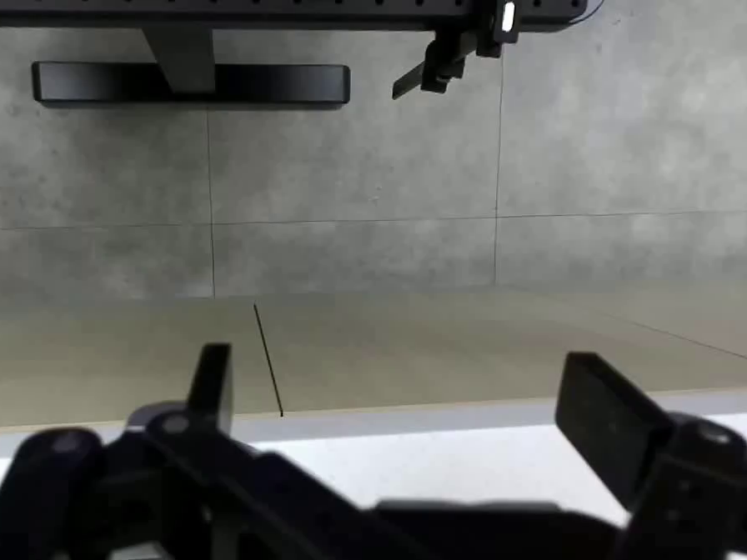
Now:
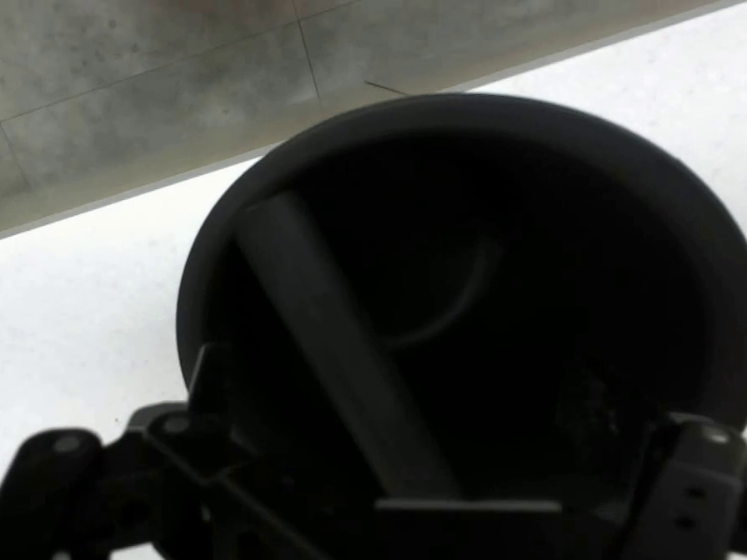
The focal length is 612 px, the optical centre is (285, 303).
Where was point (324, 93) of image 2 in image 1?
[220, 289]
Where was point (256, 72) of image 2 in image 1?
[164, 254]
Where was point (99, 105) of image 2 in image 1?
[7, 243]
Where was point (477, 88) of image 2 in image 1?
[298, 441]
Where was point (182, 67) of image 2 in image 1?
[97, 233]
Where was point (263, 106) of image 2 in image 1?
[163, 285]
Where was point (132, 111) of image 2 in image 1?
[38, 256]
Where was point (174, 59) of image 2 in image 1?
[92, 224]
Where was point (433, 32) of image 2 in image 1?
[322, 265]
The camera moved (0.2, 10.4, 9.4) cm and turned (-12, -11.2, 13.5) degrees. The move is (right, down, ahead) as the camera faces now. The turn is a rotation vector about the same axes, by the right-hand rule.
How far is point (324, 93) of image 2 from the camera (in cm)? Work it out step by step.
Match in image 1: (220, 289)
Lens distortion: small
Without the rotation = (220, 289) rotated by (12, 11.2, -13.5) degrees = (322, 161)
Disparity in y = 161 − 93 = 68 px
Pixels from centre = 161 − 303 = -142 px
Depth = (focal length × move down − pixels from centre × move ahead) / disparity = (612 × 10.4 − (-142) × 9.4) / 68 = (6364.8 − (-1334.8)) / 68 = 7699.6 / 68 = 113.2 cm
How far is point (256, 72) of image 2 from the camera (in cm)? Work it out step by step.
Match in image 1: (164, 254)
Lens distortion: small
Without the rotation = (164, 254) rotated by (12, 11.2, -13.5) degrees = (259, 141)
Disparity in y = 141 − 72 = 69 px
Pixels from centre = 141 − 303 = -162 px
Depth = (focal length × move down − pixels from centre × move ahead) / disparity = (612 × 10.4 − (-162) × 9.4) / 69 = (6364.8 − (-1522.8)) / 69 = 7887.6 / 69 = 114.3 cm
